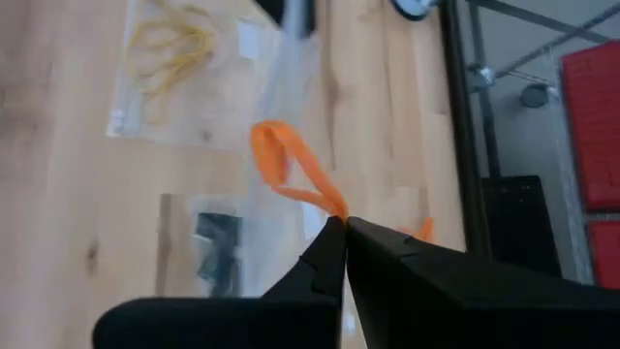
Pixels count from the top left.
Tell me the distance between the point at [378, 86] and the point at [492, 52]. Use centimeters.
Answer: Estimated: 153.6 centimeters.
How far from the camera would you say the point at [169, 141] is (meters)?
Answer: It's roughly 0.303 meters from the lens.
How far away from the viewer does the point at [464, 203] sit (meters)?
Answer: Maybe 0.409 meters.
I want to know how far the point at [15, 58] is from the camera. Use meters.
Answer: It's 0.273 meters away.
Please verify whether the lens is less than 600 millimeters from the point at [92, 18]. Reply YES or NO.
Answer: YES
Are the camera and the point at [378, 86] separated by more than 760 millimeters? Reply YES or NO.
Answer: NO
